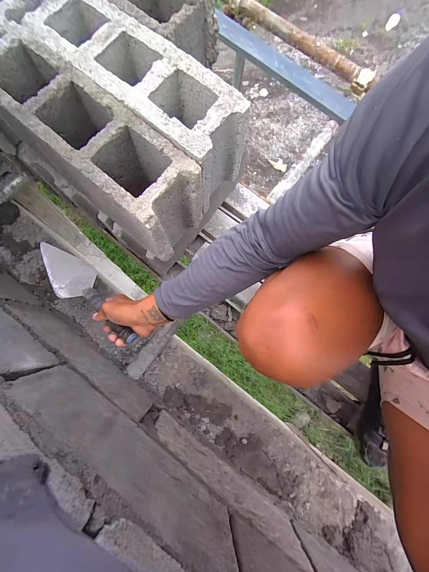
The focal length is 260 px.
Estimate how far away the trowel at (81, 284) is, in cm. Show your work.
Edges: (41, 242), (133, 343)
Actual span ~ 30.2 cm
Span in the image = sqrt((133 - 41)**2 + (343 - 242)**2) = 137 px
Depth = focal length * actual span / span in the image = 260 * 30.2 / 137 = 57.3 cm
